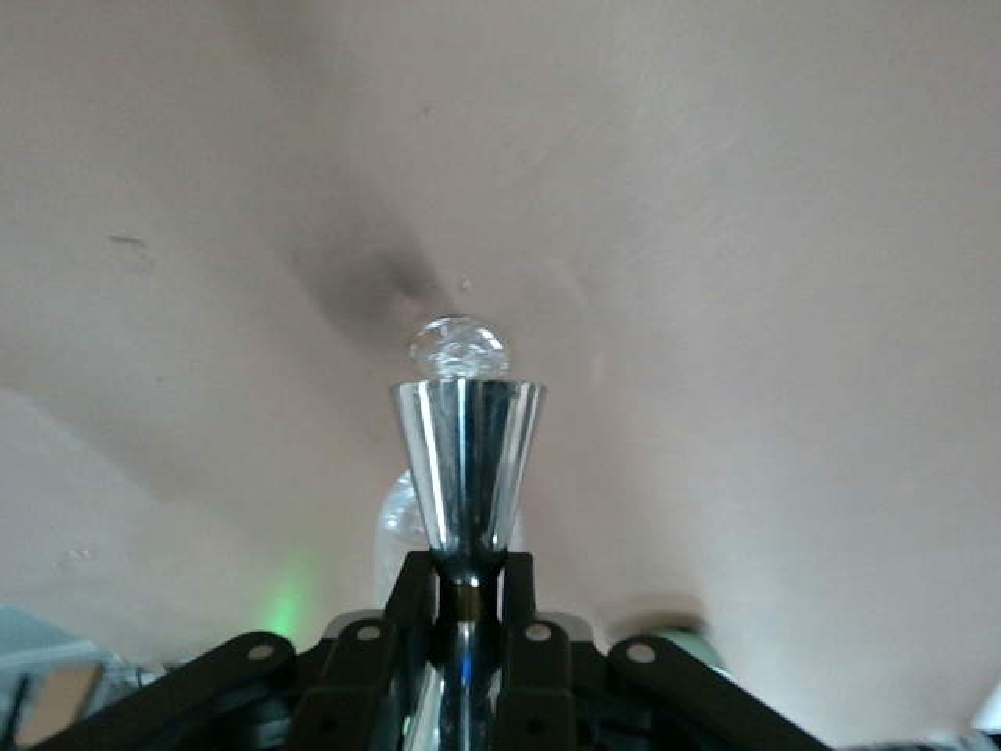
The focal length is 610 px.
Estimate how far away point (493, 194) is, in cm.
33.6
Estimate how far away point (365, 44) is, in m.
0.28
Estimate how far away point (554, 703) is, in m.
0.09
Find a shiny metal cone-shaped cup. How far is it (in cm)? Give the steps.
Location: (466, 429)
Edge pixels: (455, 583), (469, 379)
Size in the image = √((469 − 455)² + (583 − 379)²) = 204 px
True size ≈ 5.0 cm
Distance from the camera = focal length × true size / size in the image = 610 × 5.0 / 204 = 15.0 cm
